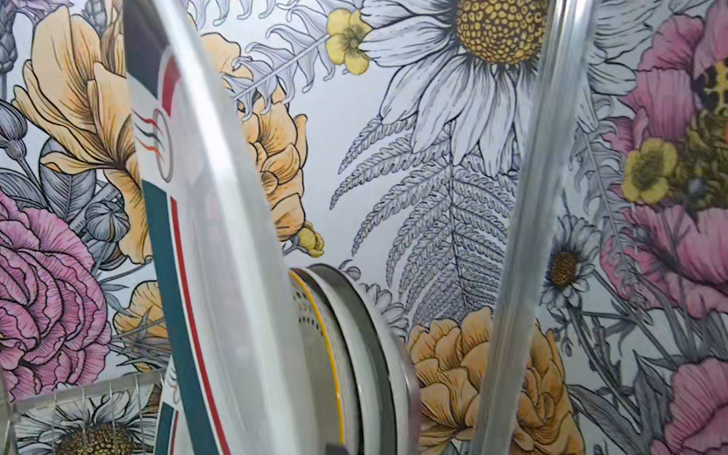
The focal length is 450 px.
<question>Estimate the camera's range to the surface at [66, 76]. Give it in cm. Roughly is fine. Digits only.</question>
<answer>46</answer>
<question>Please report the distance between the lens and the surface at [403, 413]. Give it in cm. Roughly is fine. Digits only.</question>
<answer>32</answer>
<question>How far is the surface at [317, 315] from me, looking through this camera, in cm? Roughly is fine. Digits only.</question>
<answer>32</answer>
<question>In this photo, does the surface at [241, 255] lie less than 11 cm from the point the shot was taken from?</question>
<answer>Yep.</answer>
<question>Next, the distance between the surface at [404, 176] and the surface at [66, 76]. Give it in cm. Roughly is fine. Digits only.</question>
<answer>41</answer>
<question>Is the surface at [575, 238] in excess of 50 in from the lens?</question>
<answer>Nope.</answer>
